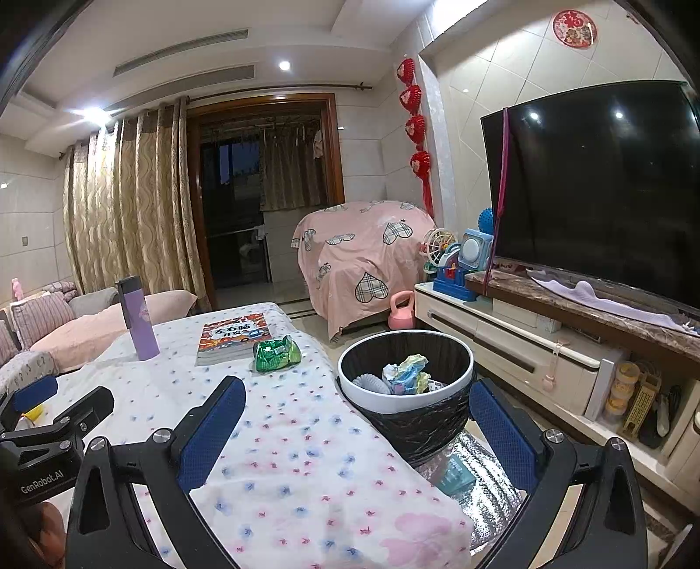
Can you estimate how long the green foil packet at (273, 354) is? My estimate is 7.9cm.
camera to the green foil packet at (273, 354) distance pls 43.8cm or so.
Let me check the distance from the pink kettlebell at (402, 318) to the green foil packet at (273, 354). Best guess: 127.4cm.
